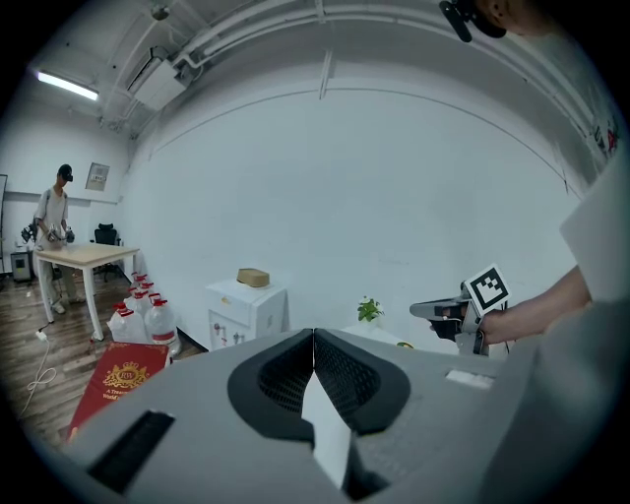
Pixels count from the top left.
So is pixel (x=336, y=180) further from the camera than 1000 mm, would you say?
no
need distance pixel (x=191, y=175) to pixel (x=336, y=180)
approx. 1306 mm
I want to know how far pixel (x=212, y=214) is from the camera.
approx. 951 mm
What distance separates pixel (x=191, y=175) from the camera?
approx. 1030 mm
